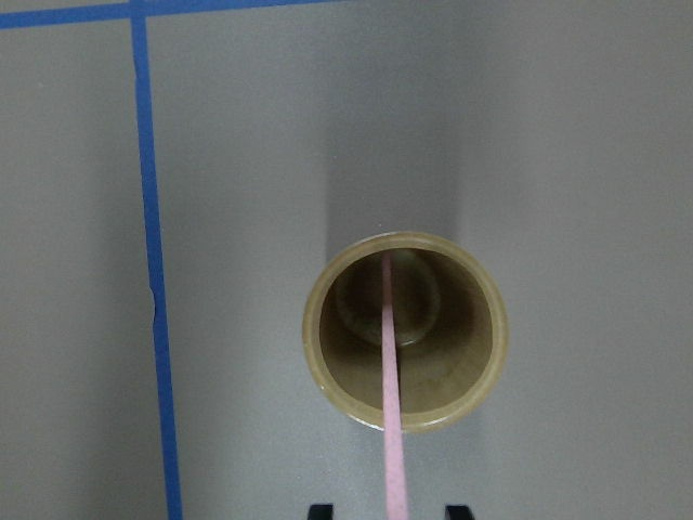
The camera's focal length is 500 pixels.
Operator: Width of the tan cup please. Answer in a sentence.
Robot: The true width of the tan cup is 8.3cm.
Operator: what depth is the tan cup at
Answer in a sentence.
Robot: The tan cup sits 20.4cm from the camera.
